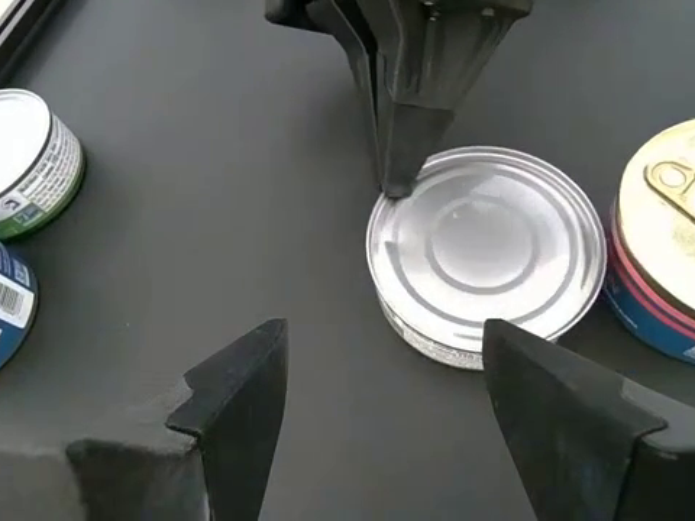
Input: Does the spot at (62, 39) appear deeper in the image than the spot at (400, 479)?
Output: yes
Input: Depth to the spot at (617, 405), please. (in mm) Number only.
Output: 65
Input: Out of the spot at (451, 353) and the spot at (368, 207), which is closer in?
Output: spot at (451, 353)
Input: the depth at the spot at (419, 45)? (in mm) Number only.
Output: 164
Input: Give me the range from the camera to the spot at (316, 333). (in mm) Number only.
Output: 207
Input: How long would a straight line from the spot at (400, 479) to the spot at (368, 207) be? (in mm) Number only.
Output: 123
